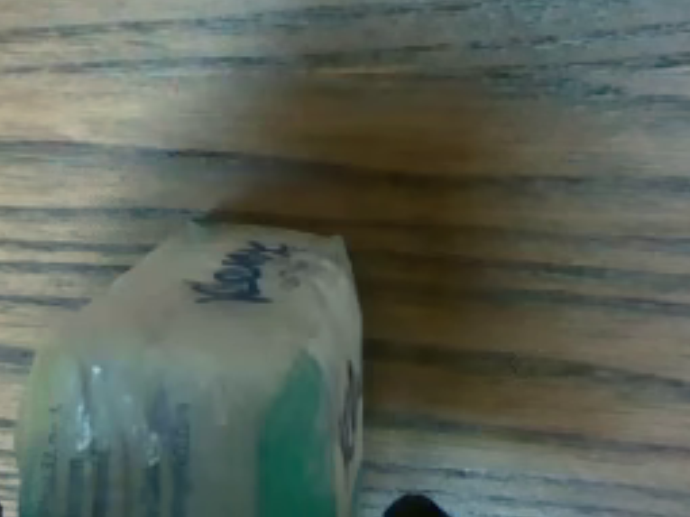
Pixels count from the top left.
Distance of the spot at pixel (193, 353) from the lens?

Around 7.4 cm

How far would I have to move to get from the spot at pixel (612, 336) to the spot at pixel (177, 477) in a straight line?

Around 6.6 cm

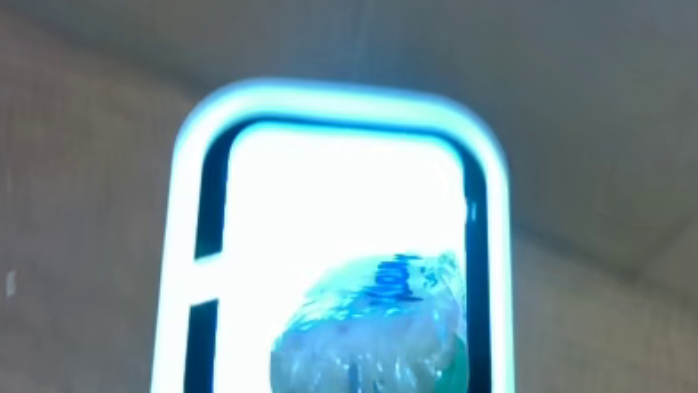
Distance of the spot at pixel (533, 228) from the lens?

Around 24.9 cm

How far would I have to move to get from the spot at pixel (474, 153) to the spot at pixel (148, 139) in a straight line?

Around 15.6 cm

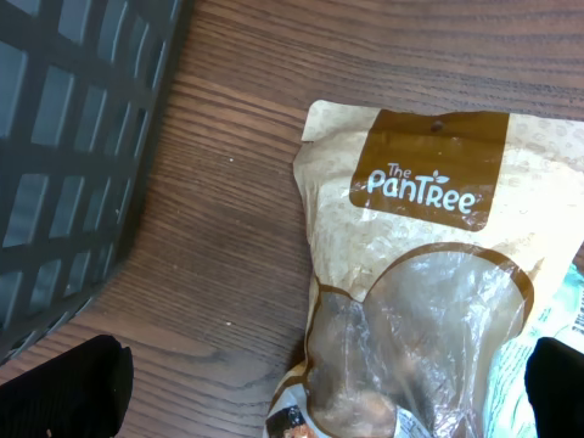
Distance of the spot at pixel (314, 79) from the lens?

Around 24.4 cm

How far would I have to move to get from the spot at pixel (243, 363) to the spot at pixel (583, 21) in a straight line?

Around 29.5 cm

